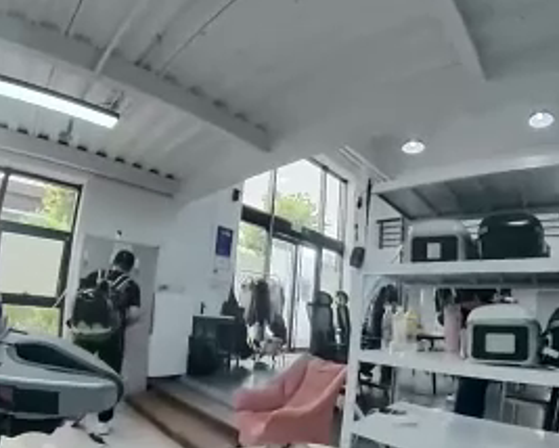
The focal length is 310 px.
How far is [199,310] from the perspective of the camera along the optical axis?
14.465ft

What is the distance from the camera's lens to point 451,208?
1759 mm

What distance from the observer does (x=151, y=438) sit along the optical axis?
2204 millimetres

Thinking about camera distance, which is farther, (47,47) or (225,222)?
(225,222)

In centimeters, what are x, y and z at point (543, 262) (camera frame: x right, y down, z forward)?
(98.7, 10.4, 97.4)

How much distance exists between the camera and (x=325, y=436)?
1.764 metres

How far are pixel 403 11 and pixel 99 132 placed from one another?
308.0 centimetres

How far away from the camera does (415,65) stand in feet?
6.781

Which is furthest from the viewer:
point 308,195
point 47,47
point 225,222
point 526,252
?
point 308,195

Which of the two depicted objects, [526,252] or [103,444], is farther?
[103,444]

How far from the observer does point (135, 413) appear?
269.7 centimetres

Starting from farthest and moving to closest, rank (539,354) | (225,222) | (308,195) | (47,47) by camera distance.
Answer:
1. (308,195)
2. (225,222)
3. (47,47)
4. (539,354)

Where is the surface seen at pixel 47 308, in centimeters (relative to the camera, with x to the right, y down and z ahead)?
(-286.0, 92.1, 330.1)

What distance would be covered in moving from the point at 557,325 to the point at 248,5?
2.248 m

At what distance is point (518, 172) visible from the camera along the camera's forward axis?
46.81 inches

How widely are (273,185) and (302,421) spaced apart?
16.095 ft

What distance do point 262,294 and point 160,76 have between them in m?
3.661

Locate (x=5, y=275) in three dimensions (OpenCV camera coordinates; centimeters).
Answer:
(-321.7, 45.5, 303.8)

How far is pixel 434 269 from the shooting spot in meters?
1.274

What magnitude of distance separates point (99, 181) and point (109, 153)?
36.8 cm

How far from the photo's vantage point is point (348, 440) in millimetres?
1282

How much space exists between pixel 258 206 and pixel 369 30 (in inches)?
164.74

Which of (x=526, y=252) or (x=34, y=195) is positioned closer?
(x=526, y=252)
